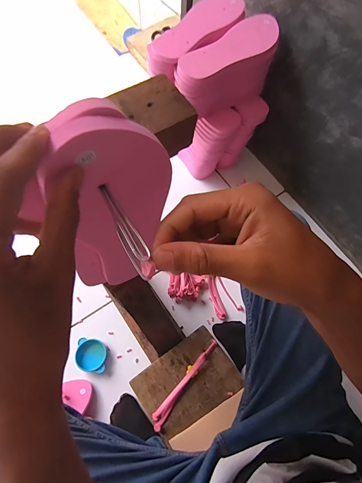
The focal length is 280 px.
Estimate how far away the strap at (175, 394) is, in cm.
58.2
